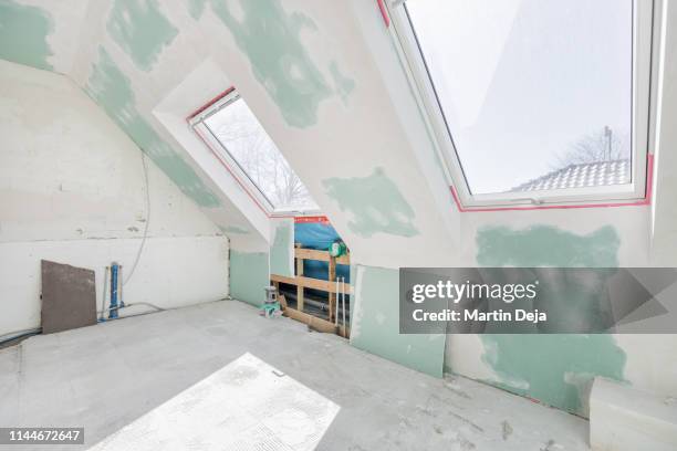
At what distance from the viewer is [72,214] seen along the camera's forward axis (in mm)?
3150

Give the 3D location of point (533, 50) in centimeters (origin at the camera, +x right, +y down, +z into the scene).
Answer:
(86, -77, 136)

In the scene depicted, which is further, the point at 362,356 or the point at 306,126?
the point at 362,356

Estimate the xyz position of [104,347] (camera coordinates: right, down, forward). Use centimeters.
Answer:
(-200, 105, 263)

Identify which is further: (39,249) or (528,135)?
(39,249)

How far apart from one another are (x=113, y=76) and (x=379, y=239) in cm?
273

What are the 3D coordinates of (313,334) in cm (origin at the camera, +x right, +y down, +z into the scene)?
(-24, 104, 294)

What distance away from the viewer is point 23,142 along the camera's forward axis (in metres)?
2.86

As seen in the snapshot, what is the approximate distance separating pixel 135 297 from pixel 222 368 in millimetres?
1962

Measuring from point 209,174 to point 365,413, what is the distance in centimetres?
257

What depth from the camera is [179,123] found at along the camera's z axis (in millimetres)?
2896

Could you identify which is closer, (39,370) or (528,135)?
(528,135)

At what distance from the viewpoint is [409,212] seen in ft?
6.61

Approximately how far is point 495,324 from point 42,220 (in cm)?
409

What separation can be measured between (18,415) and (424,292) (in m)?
2.56

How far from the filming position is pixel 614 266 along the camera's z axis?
1610 millimetres

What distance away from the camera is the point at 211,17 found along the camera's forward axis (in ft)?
5.35

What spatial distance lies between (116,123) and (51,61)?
27.8 inches

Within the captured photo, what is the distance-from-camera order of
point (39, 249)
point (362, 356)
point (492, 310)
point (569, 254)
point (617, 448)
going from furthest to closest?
point (39, 249) → point (362, 356) → point (492, 310) → point (569, 254) → point (617, 448)

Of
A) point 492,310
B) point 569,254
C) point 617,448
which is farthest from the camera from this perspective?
point 492,310

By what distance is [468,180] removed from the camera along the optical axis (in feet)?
6.43

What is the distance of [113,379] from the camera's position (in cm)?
210

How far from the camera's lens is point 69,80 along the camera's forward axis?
3.12 metres
